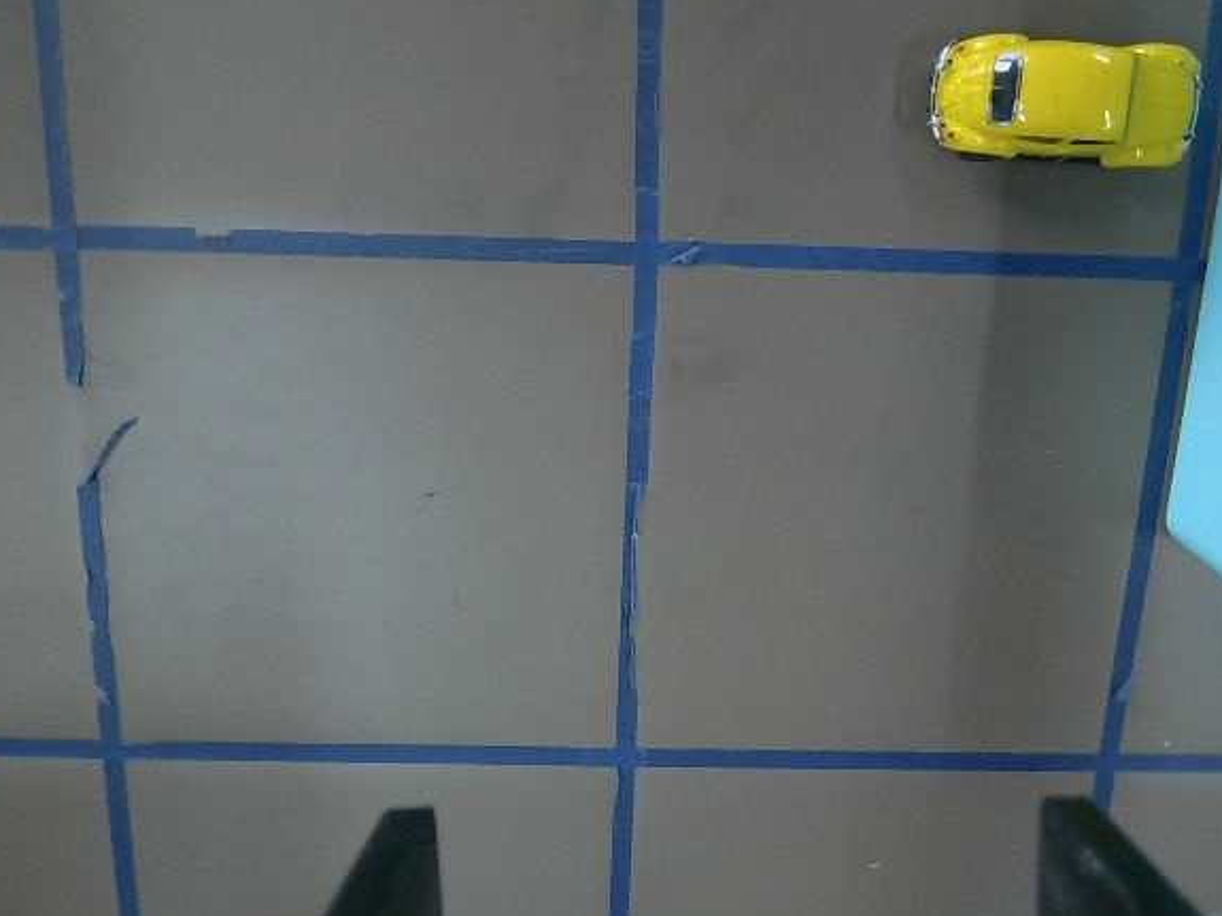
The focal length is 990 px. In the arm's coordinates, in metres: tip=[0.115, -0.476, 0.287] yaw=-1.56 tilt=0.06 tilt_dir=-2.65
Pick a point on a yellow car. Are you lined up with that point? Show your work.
Yellow car: at (1010, 96)
Spot straight below the gripper: (666, 486)
Gap right in the image ≈ 0.138 m
Gap up in the image ≈ 0.160 m
Image right, in the arm's axes = (cos(yaw), sin(yaw)) = (cos(-1.56), sin(-1.56)) = (0.011, -1.000)
Image up, in the arm's axes = (-sin(yaw), cos(yaw)) = (1.000, 0.011)
Move = gap right * image right + gap up * image up = 0.138 * (0.011, -1.000) + 0.160 * (1.000, 0.011) = (0.162, -0.136) m
Target = tip + move = (0.115, -0.476) + (0.162, -0.136) = (0.277, -0.612) m
Distance to move = sqrt(0.162^2 + (-0.136)^2) = 0.212 m
Lined up (within 0.02 m)? 0.212 >= 0.02, so no
